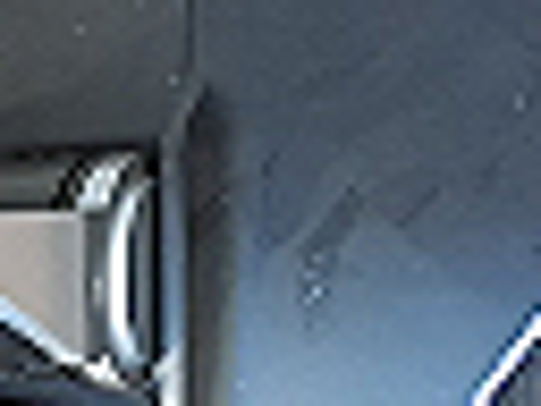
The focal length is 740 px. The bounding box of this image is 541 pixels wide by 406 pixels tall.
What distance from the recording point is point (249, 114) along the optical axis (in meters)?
0.48

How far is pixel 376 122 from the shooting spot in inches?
18.44

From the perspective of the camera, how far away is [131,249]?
1.267ft

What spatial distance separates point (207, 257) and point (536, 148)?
0.19m

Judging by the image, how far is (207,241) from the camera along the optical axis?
47.6 cm

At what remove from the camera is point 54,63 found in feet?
1.77

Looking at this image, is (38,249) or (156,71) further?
(156,71)

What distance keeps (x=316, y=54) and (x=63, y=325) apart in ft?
0.78

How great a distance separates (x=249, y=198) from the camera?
1.559 ft

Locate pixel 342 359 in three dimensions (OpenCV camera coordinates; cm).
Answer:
(4.1, 9.3, 45.8)

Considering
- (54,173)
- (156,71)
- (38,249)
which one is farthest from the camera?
(156,71)

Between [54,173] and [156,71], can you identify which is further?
[156,71]

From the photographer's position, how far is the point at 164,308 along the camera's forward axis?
0.42 metres

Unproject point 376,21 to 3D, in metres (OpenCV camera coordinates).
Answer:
(0.059, -0.107, 0.473)

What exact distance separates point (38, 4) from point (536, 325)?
0.40 meters

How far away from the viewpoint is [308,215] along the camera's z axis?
0.47 metres

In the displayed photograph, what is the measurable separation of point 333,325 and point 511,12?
7.91 inches

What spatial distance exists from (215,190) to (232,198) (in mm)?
12

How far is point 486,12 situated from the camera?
461 mm

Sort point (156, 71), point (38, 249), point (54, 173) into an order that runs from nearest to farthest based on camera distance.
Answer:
point (38, 249) → point (54, 173) → point (156, 71)

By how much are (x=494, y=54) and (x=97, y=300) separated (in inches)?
10.35

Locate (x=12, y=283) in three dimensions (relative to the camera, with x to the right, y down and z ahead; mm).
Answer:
(-107, 34, 295)
